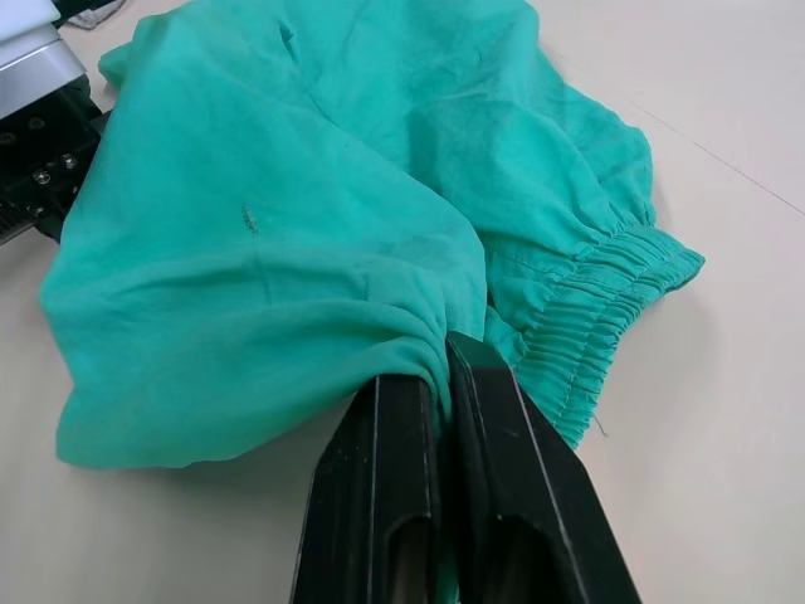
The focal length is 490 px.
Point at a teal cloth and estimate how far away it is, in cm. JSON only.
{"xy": [331, 185], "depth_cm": 17.2}
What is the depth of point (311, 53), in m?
0.249
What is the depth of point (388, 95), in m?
0.239
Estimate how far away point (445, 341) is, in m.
0.082
